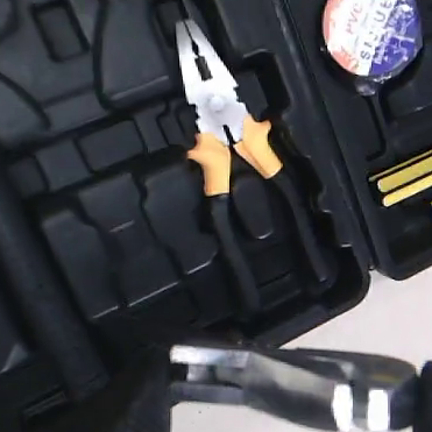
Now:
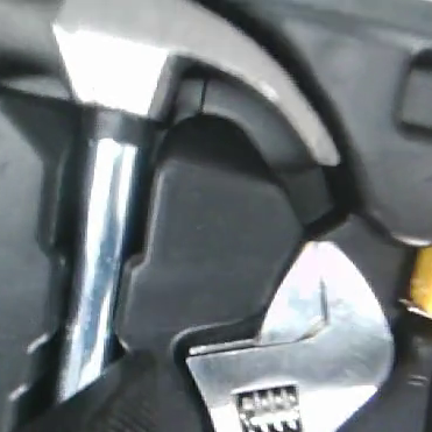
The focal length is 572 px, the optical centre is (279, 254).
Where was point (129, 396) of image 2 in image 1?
on the gripper
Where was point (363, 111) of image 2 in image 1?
out of view
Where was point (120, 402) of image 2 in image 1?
on the gripper
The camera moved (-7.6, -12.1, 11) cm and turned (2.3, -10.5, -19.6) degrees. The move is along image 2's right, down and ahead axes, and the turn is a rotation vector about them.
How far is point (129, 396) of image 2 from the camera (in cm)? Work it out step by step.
In image 1: it moves with the camera, so can't triangulate
Depth ≈ 9.9 cm
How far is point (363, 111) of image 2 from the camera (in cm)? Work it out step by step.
In image 1: out of view, so can't triangulate
Depth ≈ 12.4 cm
